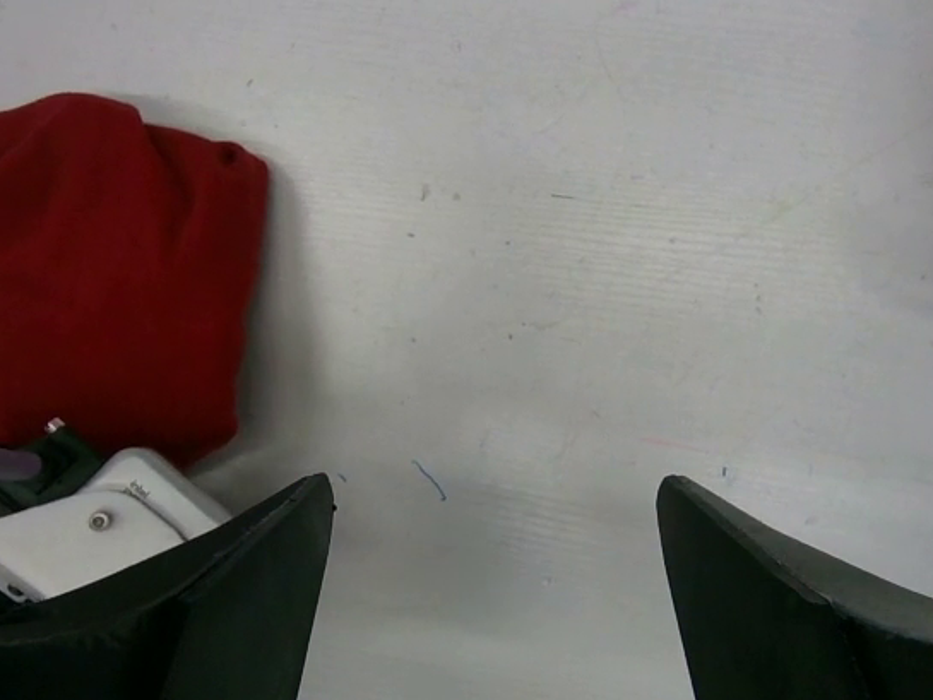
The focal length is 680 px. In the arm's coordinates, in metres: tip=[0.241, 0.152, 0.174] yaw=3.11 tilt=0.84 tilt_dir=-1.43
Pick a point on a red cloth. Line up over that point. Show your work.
Red cloth: pixel (100, 233)
Going straight down, the gripper lands at: (562, 430)
Gap right in the picture ≈ -0.200 m
Gap up in the picture ≈ 0.087 m
Picture right, in the arm's axes = (cos(yaw), sin(yaw)) = (cos(3.11), sin(3.11)) = (-1.000, 0.032)
Picture up, in the arm's axes = (-sin(yaw), cos(yaw)) = (-0.032, -1.000)
Move = gap right × picture right + gap up × picture up = -0.200 × (-1.000, 0.032) + 0.087 × (-0.032, -1.000) = (0.197, -0.093) m
Goal = tip + move = (0.241, 0.152) + (0.197, -0.093) = (0.438, 0.059) m
Length of the move = √(0.197² + (-0.093)²) = 0.218 m
Lined up to begin with (within 0.02 m)? 0.218 ≥ 0.02, so no
